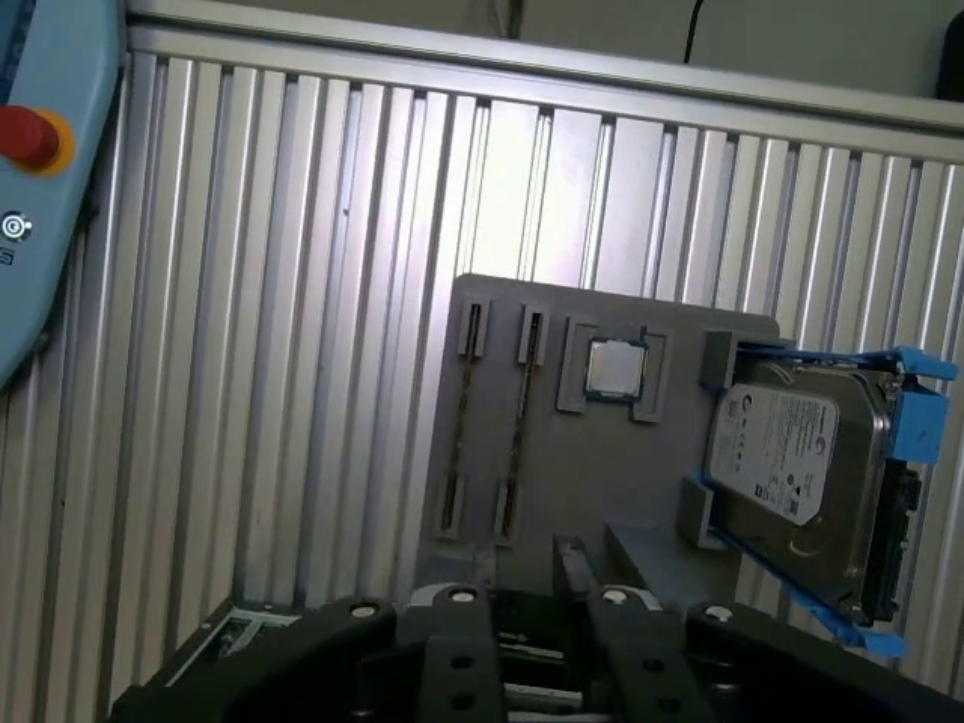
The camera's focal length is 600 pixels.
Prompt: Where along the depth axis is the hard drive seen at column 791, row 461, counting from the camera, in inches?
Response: 11.0 inches

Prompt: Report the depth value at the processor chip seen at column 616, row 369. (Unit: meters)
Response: 0.358 meters

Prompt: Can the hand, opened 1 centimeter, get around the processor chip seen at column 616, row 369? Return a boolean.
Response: false

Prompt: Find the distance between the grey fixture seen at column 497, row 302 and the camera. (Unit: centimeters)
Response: 36.4 centimeters

